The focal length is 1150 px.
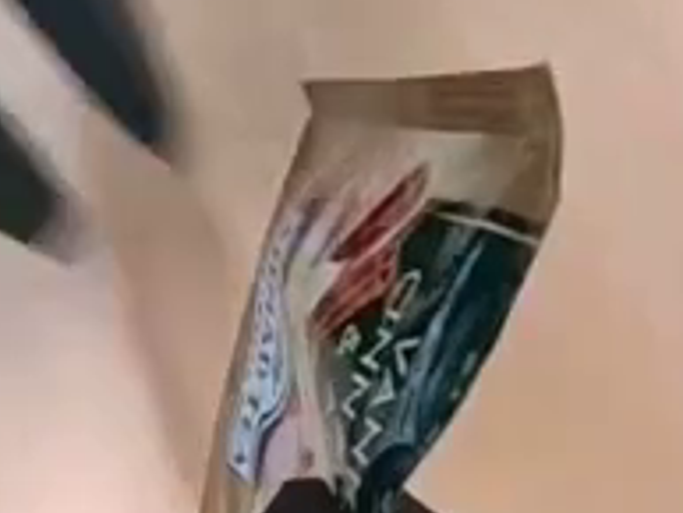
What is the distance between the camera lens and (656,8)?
5.82 inches

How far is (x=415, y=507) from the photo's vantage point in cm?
9.8

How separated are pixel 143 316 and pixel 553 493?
0.079m

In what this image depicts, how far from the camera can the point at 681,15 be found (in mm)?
146

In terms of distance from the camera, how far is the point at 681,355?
0.464 feet

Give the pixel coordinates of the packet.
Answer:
(369, 306)

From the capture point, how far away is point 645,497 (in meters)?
0.144

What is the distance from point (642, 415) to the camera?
0.144 m

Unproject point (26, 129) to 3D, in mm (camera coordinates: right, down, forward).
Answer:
(-60, -24, 216)

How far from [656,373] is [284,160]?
6.7cm

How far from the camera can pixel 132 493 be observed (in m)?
0.194

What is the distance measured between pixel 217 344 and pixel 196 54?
4.9 cm

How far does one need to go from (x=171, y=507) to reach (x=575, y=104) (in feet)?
0.303

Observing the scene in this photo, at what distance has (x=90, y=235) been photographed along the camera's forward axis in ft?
0.673

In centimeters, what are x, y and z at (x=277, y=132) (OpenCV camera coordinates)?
(-1.0, -1.9, 18.2)
